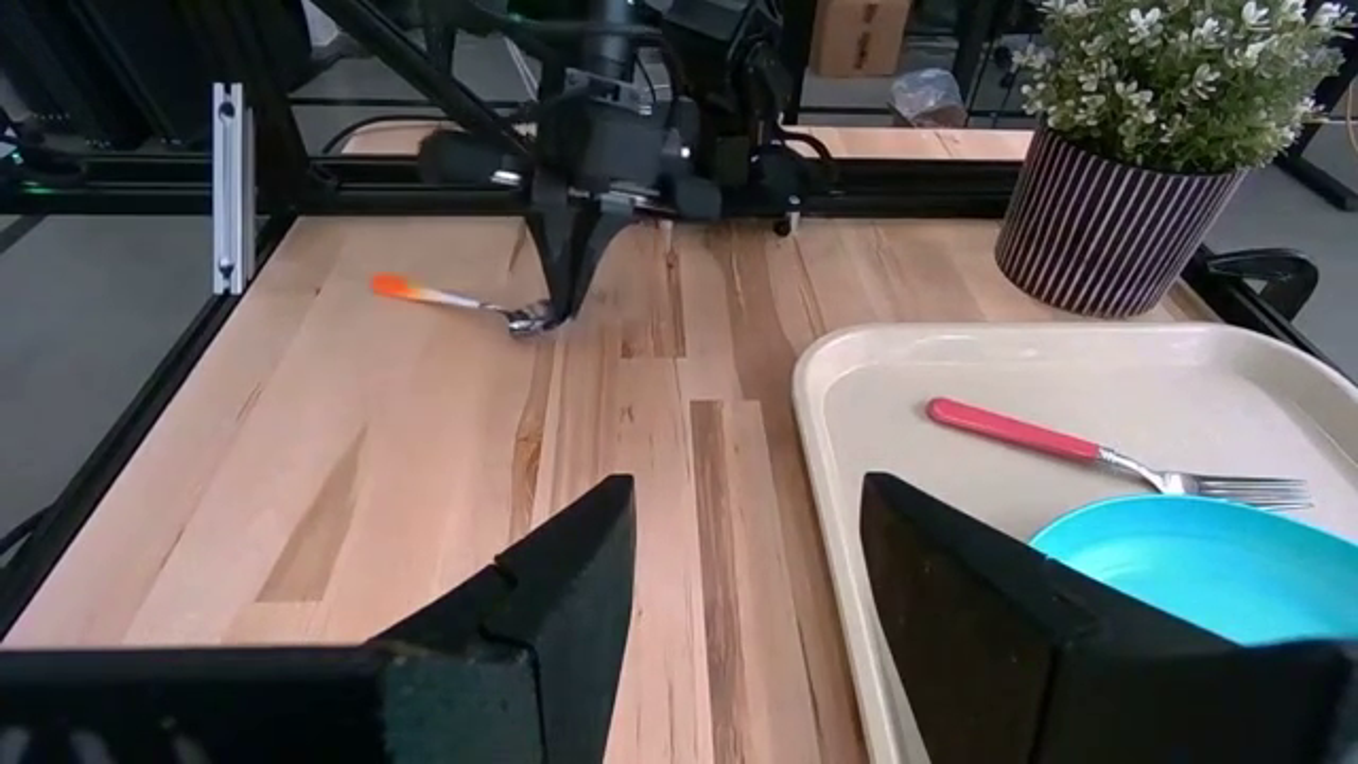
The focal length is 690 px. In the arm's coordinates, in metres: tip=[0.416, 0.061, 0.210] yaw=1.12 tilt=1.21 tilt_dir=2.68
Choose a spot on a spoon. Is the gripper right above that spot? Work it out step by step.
Spoon: pixel (461, 300)
Spot straight below the gripper: below the image
Gap right in the image ≈ -0.171 m
Gap up in the image ≈ 0.333 m
Image right, in the arm's axes = (cos(yaw), sin(yaw)) = (cos(1.12), sin(1.12)) = (0.436, 0.900)
Image up, in the arm's axes = (-sin(yaw), cos(yaw)) = (-0.900, 0.436)
Move = gap right × image right + gap up × image up = -0.171 × (0.436, 0.900) + 0.333 × (-0.900, 0.436) = (-0.374, -0.009) m
Goal = tip + move = (0.416, 0.061) + (-0.374, -0.009) = (0.042, 0.052) m
Length of the move = √((-0.374)² + (-0.009)²) = 0.374 m
Lined up (within 0.02 m)? 0.374 ≥ 0.02, so no
